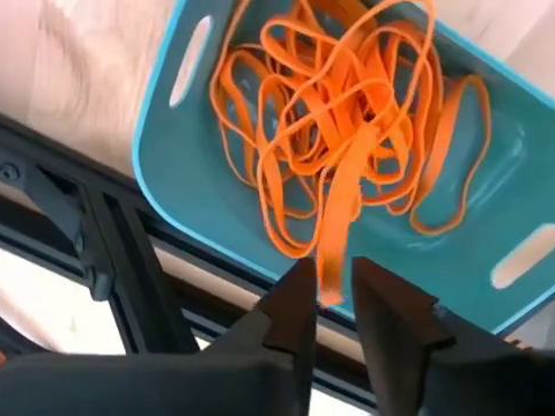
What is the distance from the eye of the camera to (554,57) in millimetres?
144

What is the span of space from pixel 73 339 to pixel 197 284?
0.458 feet

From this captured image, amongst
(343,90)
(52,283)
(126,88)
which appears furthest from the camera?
(52,283)

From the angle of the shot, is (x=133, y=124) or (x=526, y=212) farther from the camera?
(x=133, y=124)

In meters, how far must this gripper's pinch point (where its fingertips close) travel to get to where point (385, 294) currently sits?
0.033

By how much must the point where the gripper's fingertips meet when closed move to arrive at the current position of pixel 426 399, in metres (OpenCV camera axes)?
(0.007, 0.009, -0.054)

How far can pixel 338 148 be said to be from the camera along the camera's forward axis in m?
0.144

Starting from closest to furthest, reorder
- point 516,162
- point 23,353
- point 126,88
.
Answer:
1. point 516,162
2. point 126,88
3. point 23,353

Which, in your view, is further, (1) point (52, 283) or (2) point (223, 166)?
(1) point (52, 283)

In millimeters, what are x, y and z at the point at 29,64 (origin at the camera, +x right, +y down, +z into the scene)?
(-120, -70, 187)

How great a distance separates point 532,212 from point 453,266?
0.042 meters

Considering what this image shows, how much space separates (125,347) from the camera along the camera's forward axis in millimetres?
162

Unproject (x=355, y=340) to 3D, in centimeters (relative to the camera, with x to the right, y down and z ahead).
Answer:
(4.9, 8.2, 22.9)

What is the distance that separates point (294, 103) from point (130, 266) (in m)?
0.101

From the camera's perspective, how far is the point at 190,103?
0.154m

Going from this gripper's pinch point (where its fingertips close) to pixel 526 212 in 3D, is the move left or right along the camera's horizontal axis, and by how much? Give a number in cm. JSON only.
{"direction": "right", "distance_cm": 8.9}

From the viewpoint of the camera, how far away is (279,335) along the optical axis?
61 mm

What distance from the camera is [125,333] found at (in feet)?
0.530

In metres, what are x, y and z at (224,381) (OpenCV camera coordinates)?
(-0.005, 0.016, 0.035)

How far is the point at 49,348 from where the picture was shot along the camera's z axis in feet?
1.030

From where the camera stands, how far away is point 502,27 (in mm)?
143

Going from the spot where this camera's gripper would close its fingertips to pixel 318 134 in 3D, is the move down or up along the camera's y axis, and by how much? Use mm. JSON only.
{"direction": "up", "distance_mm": 49}

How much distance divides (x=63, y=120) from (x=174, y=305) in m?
0.115

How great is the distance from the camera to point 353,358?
9.77 inches

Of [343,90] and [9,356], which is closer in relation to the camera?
[343,90]

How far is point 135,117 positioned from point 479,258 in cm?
17.9

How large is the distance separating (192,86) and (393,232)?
4.65 inches
